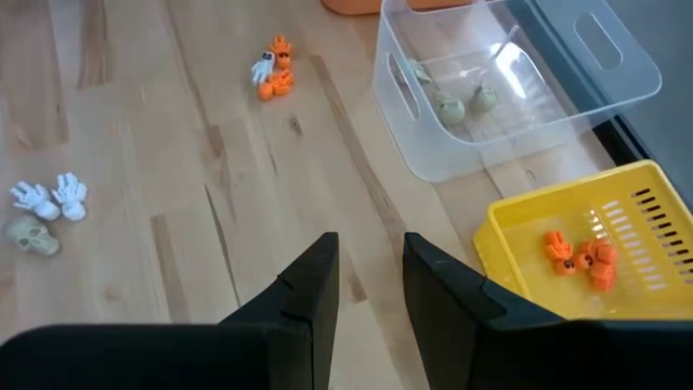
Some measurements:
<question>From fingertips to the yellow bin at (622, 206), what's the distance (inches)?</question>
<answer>11 inches</answer>
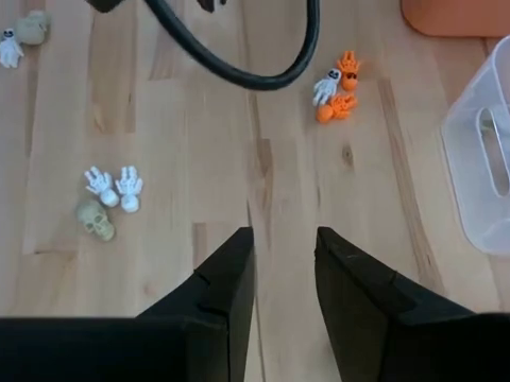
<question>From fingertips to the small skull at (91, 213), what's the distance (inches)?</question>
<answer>8 inches</answer>
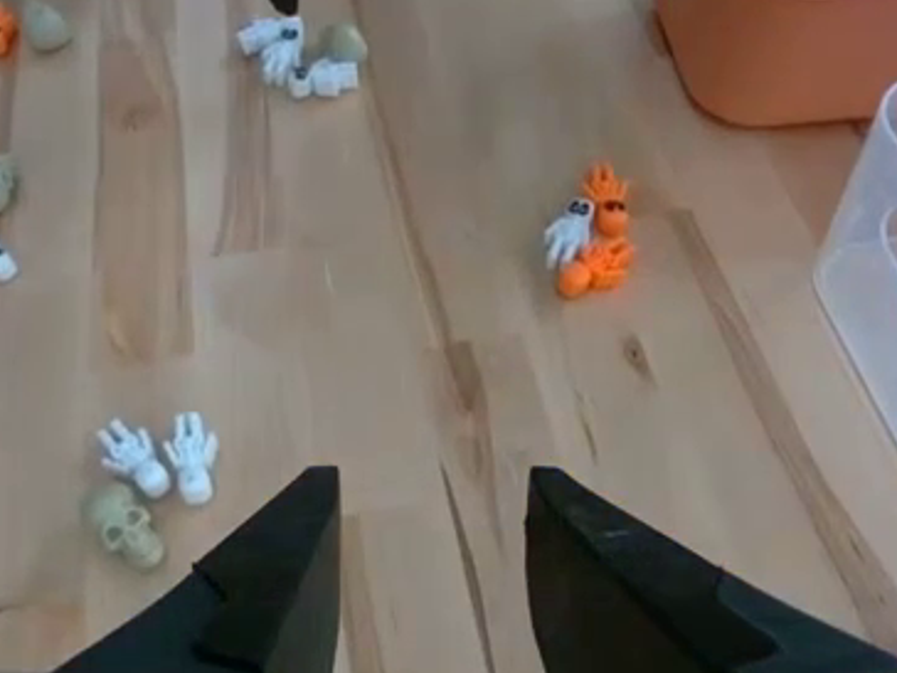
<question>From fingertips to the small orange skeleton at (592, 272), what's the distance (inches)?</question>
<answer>9 inches</answer>
